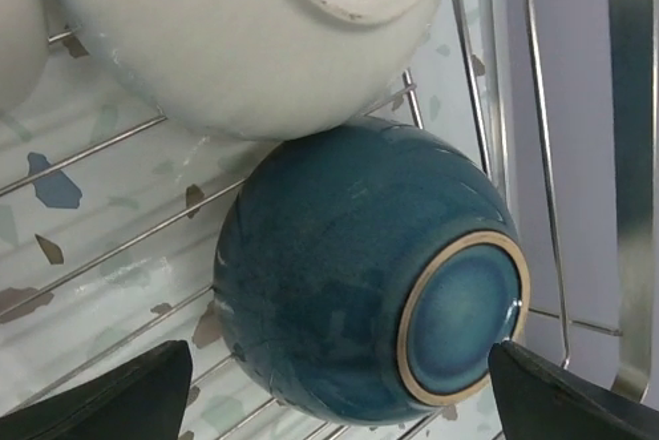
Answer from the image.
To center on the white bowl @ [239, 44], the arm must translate left.
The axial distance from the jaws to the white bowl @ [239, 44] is 39 mm.
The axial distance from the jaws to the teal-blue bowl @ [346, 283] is 18 mm.
